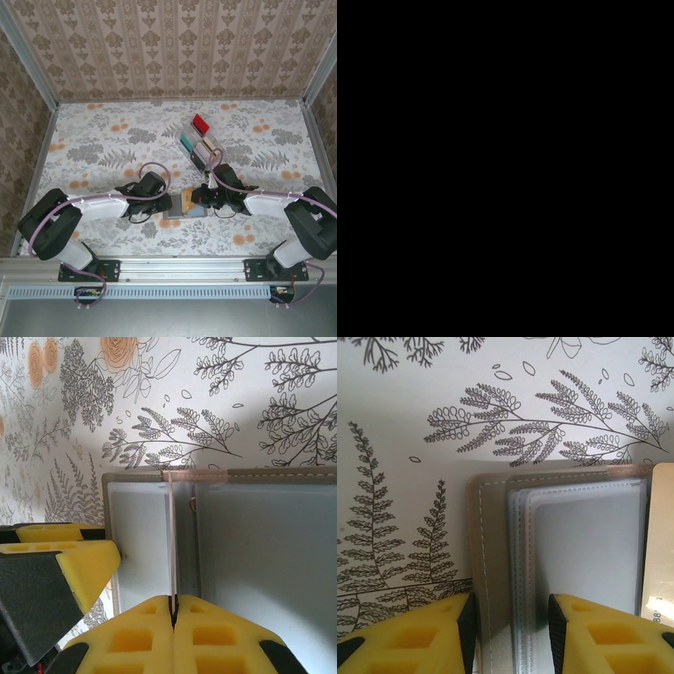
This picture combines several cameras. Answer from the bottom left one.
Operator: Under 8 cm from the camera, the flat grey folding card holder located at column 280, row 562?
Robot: no
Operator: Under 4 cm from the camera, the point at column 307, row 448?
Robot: no
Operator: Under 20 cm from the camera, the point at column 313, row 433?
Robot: yes
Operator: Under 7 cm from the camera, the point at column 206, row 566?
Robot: no
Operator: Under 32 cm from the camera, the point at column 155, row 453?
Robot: yes
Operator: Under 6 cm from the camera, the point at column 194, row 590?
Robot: no
